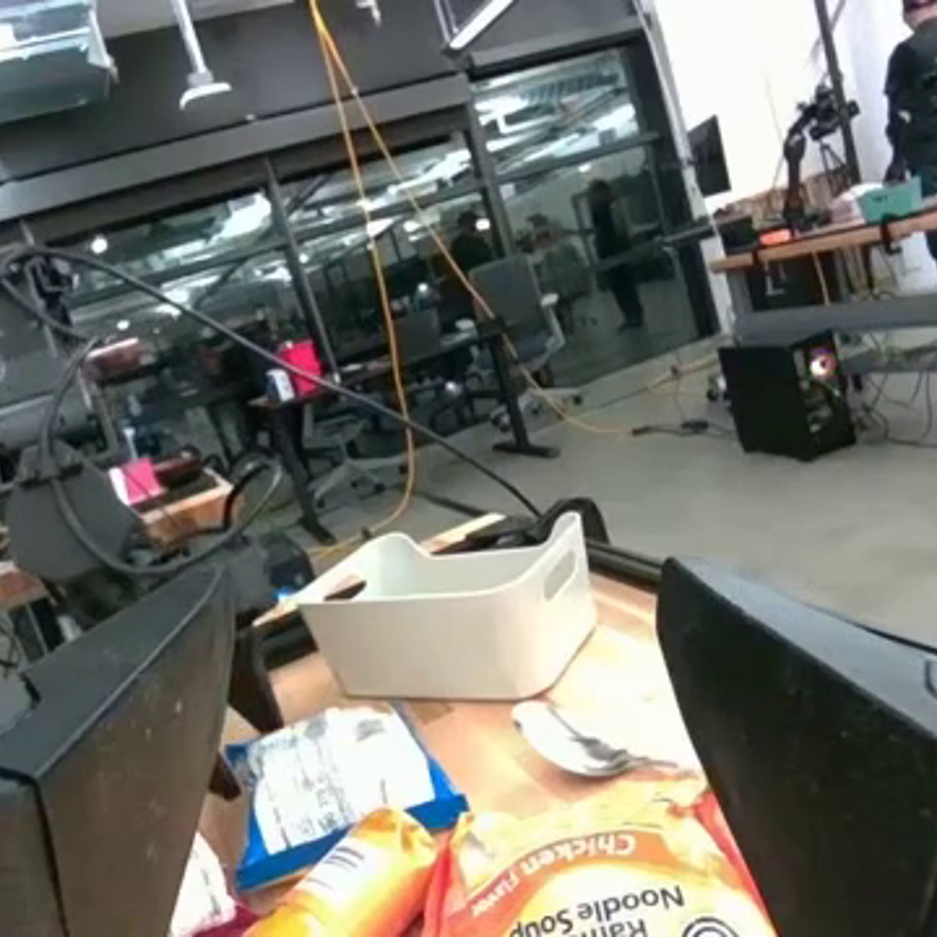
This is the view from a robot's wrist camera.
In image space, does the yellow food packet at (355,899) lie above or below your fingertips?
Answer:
below
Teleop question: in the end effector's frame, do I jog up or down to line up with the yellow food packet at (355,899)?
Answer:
down
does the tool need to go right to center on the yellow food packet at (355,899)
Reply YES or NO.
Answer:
NO
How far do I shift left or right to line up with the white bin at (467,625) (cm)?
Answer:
right by 4.2 cm
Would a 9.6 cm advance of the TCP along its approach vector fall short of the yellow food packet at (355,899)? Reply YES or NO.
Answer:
YES
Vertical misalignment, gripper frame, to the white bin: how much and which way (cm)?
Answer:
down by 23.5 cm
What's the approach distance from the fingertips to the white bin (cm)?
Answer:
~37.8 cm
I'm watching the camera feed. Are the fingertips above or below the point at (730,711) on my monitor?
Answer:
above
